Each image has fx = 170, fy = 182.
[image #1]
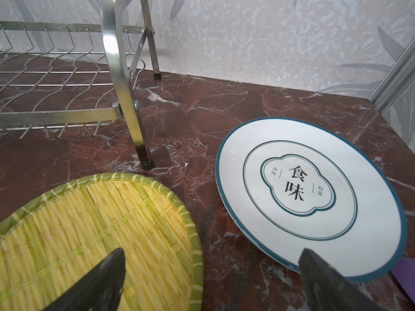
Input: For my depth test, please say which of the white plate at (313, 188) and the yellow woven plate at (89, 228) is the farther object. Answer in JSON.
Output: {"result": "white plate"}
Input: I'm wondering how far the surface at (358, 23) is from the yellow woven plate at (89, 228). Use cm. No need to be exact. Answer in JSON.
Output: {"result_cm": 52}
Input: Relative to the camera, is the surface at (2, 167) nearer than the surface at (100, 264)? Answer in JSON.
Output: {"result": false}
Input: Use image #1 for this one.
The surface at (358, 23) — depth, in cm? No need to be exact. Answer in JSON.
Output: {"result_cm": 32}
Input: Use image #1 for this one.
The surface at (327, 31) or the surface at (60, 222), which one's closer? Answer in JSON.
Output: {"result": "surface at (60, 222)"}
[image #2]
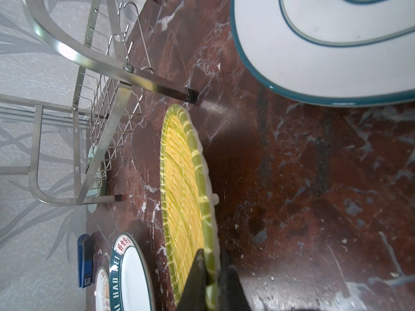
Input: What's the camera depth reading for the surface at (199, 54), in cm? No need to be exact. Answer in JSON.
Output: {"result_cm": 22}
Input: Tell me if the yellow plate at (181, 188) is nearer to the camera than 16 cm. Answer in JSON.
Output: {"result": false}
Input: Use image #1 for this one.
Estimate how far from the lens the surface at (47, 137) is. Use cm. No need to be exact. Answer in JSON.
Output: {"result_cm": 25}
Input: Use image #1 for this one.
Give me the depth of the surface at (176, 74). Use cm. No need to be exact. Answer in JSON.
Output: {"result_cm": 39}
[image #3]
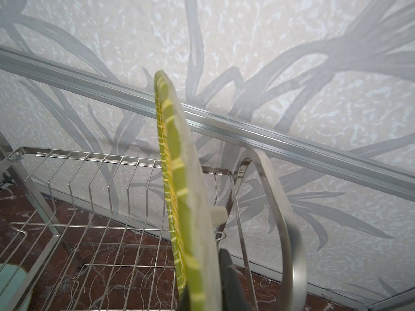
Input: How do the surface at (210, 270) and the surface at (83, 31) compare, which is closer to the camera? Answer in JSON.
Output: {"result": "surface at (210, 270)"}
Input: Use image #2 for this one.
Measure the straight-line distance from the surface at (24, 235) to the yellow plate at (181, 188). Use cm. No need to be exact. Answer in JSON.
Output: {"result_cm": 81}
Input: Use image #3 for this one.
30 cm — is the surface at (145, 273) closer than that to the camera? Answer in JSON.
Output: {"result": false}
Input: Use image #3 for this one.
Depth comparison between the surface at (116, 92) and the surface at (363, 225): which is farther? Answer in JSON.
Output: {"result": "surface at (363, 225)"}
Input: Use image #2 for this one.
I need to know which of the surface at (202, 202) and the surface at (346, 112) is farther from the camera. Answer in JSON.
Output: {"result": "surface at (346, 112)"}
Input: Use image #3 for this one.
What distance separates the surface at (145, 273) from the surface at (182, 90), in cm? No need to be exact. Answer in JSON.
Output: {"result_cm": 43}
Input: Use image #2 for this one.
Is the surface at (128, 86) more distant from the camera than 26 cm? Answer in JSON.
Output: {"result": false}
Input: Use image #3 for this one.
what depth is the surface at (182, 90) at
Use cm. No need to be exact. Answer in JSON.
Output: {"result_cm": 30}
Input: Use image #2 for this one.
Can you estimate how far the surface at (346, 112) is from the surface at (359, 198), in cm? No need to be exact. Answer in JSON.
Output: {"result_cm": 5}
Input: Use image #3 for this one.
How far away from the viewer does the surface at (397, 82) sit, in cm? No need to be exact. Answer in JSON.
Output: {"result_cm": 22}
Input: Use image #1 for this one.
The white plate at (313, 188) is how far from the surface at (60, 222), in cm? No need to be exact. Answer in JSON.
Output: {"result_cm": 27}
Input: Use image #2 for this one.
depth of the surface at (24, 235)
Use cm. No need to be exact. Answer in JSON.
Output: {"result_cm": 64}
